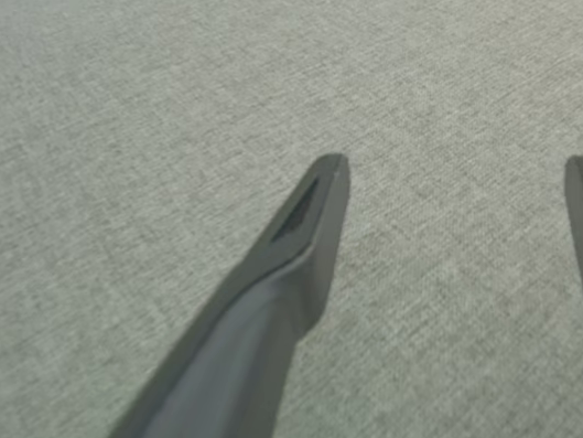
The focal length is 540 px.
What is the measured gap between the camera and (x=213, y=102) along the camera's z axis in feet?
0.578

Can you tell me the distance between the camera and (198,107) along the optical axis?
0.573 ft

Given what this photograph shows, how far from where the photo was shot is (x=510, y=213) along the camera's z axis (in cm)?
13.0

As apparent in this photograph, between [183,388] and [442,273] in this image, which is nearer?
[183,388]

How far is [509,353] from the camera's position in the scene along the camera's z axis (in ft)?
0.355

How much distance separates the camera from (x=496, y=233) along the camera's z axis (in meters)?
0.127

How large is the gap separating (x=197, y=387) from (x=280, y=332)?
0.014m

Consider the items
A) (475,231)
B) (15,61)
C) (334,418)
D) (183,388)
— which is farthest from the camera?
(15,61)

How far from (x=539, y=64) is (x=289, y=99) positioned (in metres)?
0.087

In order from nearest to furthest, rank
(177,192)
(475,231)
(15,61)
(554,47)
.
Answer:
(475,231)
(177,192)
(554,47)
(15,61)

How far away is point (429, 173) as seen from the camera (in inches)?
5.60

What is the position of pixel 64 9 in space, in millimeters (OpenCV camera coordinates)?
(-94, -89, 244)

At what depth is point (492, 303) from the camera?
116 millimetres

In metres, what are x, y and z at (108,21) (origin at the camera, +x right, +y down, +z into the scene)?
(-0.071, -0.079, 0.228)

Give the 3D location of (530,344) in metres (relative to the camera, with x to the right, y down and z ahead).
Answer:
(0.049, 0.027, 0.109)

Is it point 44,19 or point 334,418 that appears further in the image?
point 44,19

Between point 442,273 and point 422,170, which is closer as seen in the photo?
point 442,273

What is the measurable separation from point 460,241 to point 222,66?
0.106 metres

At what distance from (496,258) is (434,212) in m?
0.020

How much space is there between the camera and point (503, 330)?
0.111 m

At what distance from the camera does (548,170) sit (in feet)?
0.451

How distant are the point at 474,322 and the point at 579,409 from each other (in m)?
0.027
